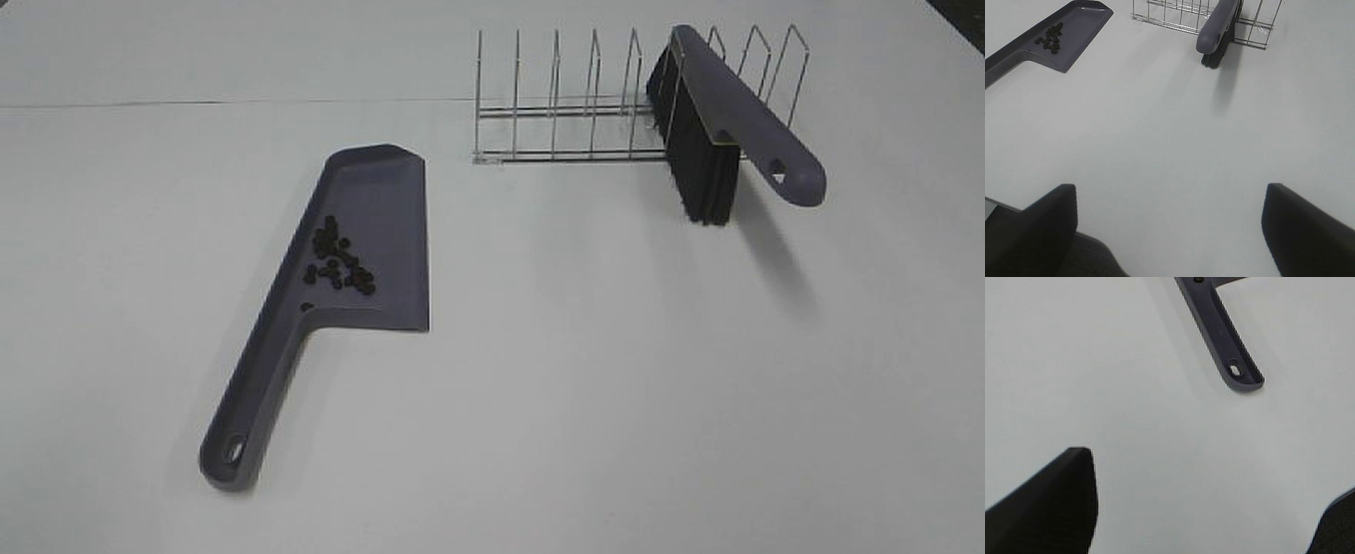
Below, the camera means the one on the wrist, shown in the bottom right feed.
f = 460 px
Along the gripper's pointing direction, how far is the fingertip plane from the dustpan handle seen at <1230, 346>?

280 millimetres more.

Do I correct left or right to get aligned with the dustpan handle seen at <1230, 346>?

Right, that's it.

